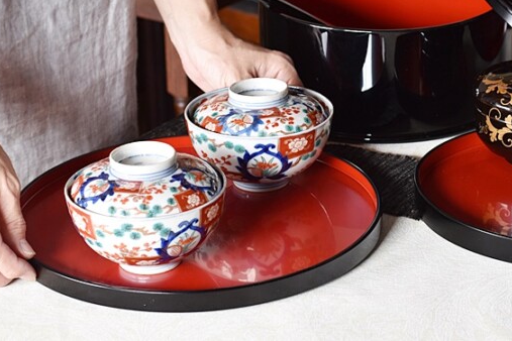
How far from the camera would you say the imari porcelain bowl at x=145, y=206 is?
1.21 meters.

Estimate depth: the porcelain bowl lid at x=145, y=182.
1.23 meters.

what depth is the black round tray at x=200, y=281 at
1.26 meters.

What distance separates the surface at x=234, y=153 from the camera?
1.36 meters.

